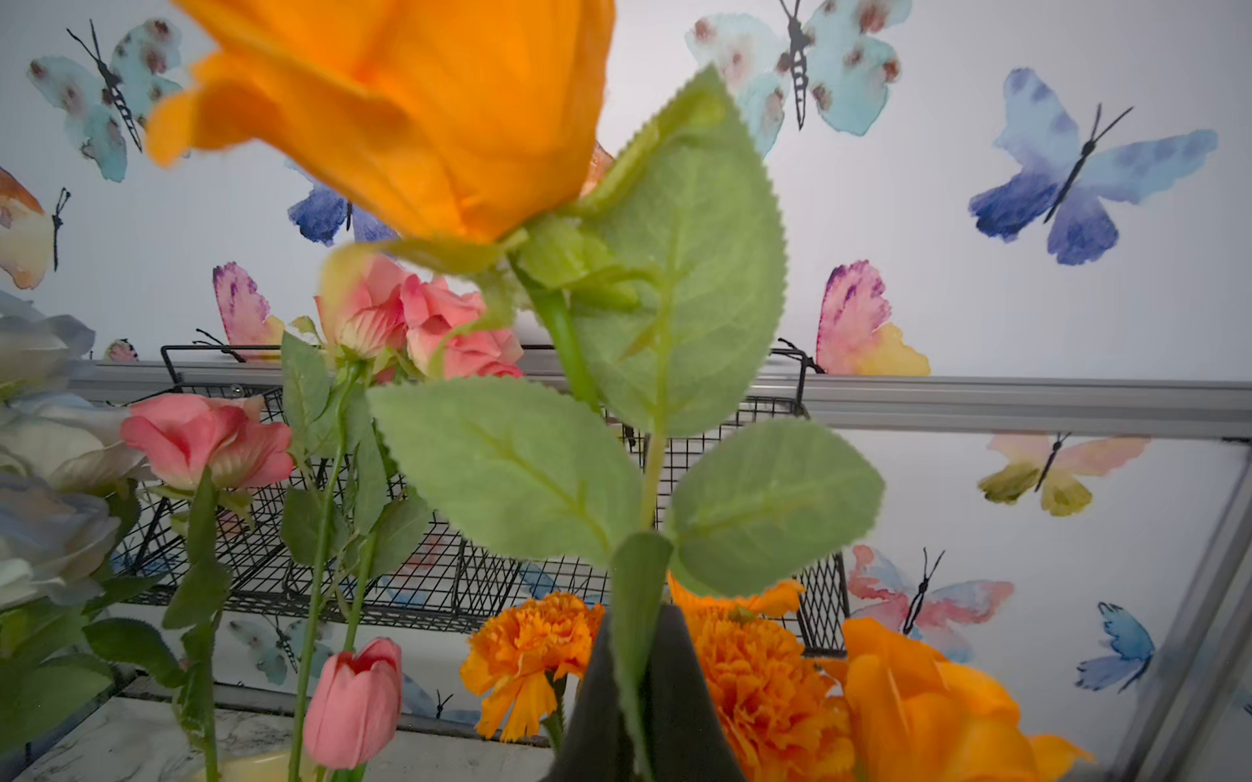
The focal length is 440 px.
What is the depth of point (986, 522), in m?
0.394
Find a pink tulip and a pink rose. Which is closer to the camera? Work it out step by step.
Pink tulip: pixel (354, 709), depth ≈ 18.2 cm
Pink rose: pixel (358, 294), depth ≈ 25.2 cm
Compare the depths: 18.2 < 25.2
Answer: pink tulip
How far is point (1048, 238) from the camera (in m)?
0.320
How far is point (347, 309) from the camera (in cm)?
25.0
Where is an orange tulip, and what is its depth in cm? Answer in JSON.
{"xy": [936, 718], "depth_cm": 13.6}
